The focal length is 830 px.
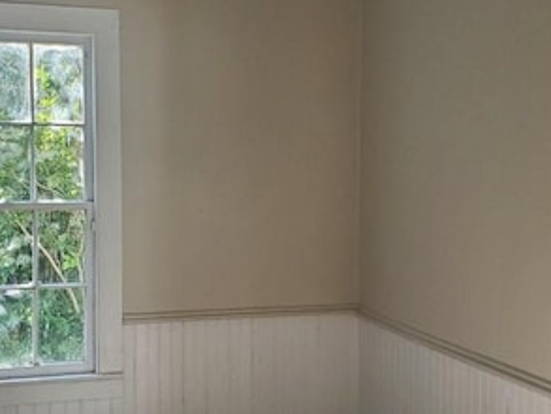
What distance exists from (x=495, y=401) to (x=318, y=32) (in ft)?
6.09

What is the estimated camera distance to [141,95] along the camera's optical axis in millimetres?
3683

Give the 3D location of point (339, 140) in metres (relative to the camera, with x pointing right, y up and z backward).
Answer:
(0.30, 0.32, -4.04)

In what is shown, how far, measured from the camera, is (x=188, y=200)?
12.5 feet

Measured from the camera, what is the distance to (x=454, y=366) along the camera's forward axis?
3374 mm

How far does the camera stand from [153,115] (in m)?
3.71

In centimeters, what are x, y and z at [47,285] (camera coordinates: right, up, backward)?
(-101, -35, -364)

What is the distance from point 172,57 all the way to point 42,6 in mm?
610

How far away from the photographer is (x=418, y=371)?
3.62 metres

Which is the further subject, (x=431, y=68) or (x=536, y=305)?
(x=431, y=68)

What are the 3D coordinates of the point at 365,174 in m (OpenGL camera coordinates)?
(0.43, 0.16, -4.03)

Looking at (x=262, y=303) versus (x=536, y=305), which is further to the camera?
(x=262, y=303)

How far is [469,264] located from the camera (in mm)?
3304

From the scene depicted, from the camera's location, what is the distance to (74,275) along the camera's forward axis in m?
3.69

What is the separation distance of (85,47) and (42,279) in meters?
1.04

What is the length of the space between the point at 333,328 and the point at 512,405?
3.86 feet

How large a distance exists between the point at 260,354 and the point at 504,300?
1297 millimetres

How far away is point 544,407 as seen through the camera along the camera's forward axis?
290 cm

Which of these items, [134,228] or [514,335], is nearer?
[514,335]

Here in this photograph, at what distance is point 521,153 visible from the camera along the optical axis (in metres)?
3.01

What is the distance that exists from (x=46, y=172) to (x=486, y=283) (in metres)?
1.90
